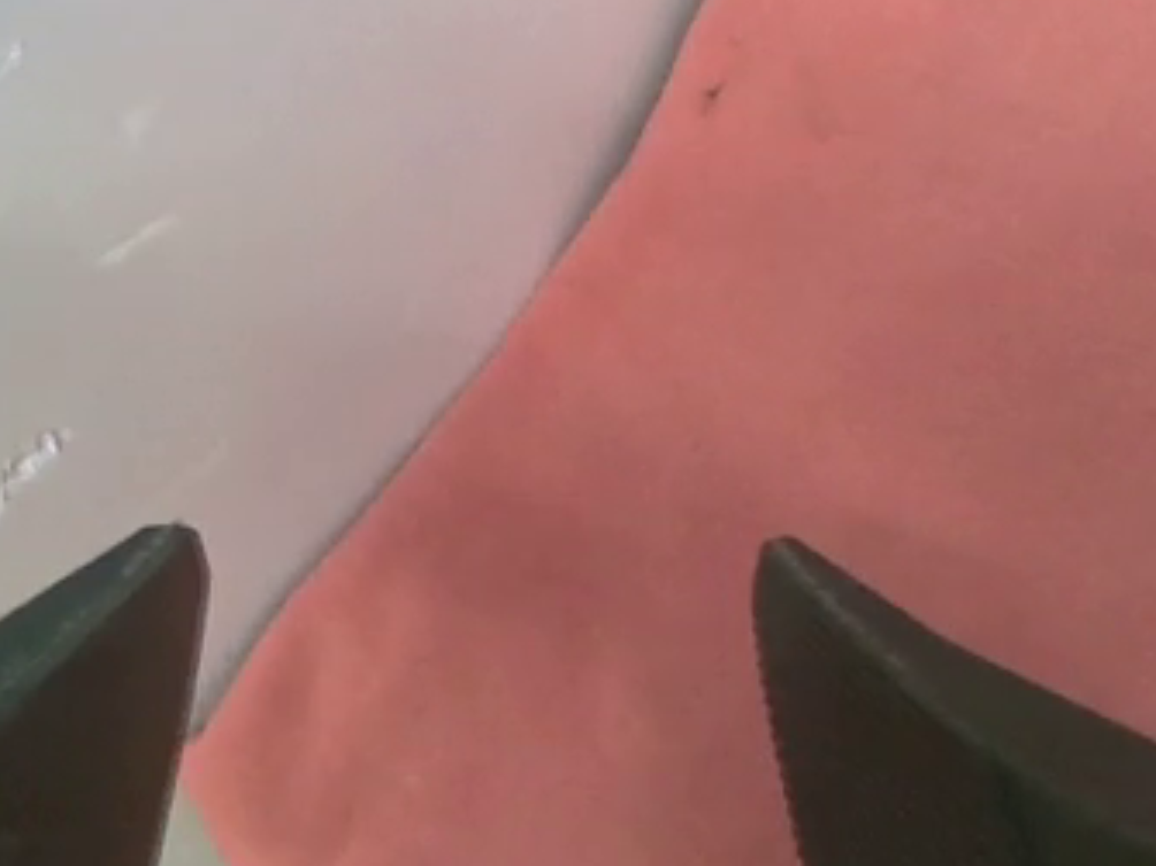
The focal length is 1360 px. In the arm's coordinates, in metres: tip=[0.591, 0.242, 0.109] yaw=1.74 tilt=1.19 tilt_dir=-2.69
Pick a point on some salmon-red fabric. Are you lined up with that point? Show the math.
Salmon-red fabric: pixel (1102, 239)
Going straight down, the gripper lands at: (669, 592)
Error right in the image ≈ 0.060 m
Error up in the image ≈ 0.038 m
Image right, in the arm's axes = (cos(yaw), sin(yaw)) = (cos(1.74), sin(1.74)) = (-0.168, 0.986)
Image up, in the arm's axes = (-sin(yaw), cos(yaw)) = (-0.986, -0.168)
Move = error right × image right + error up × image up = 0.060 × (-0.168, 0.986) + 0.038 × (-0.986, -0.168) = (-0.048, 0.053) m
Target = tip + move = (0.591, 0.242) + (-0.048, 0.053) = (0.543, 0.295) m
Distance to move = √((-0.048)² + 0.053²) = 0.072 m
Lined up (within 0.02 m)? 0.072 ≥ 0.02, so no
